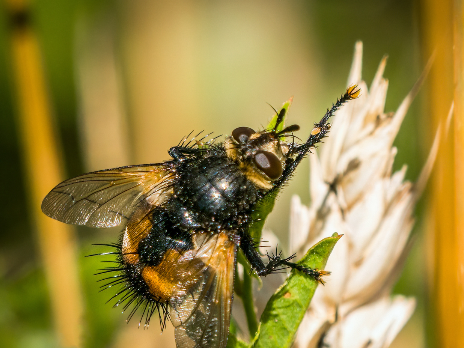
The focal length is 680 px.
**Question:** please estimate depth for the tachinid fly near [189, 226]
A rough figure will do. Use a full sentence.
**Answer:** The camera is separated from the tachinid fly near [189, 226] by 4 centimetres.

